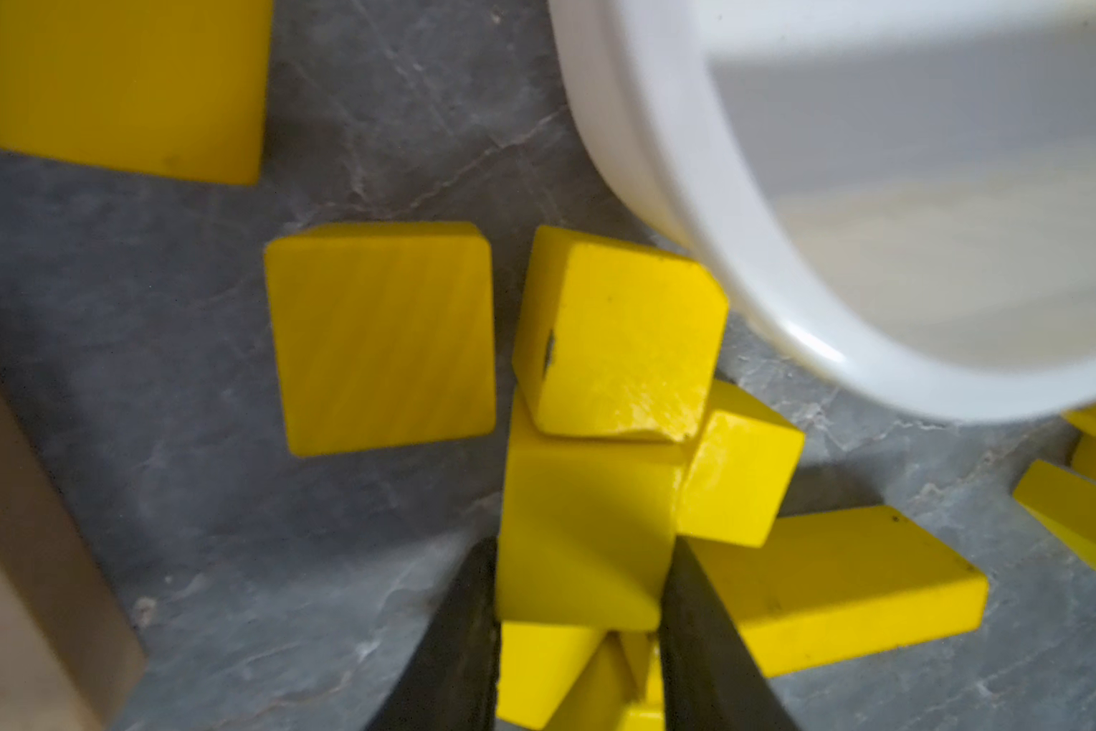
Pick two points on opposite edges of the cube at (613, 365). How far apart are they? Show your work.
Physical span: about 3.1 cm
Edge pixels: (600, 437), (636, 245)
Apparent span = sqrt((636 - 600)^2 + (437 - 245)^2) = 195 px
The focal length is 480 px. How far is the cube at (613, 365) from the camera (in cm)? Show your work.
Depth = focal length * physical span / apparent span = 480 * 3.1 / 195 = 7.6 cm
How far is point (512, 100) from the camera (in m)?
0.096
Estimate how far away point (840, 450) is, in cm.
13.7
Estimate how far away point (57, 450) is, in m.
0.087
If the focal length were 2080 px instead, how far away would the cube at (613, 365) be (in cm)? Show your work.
Depth = focal length * physical span / apparent span = 2080 * 3.1 / 195 = 33.1 cm
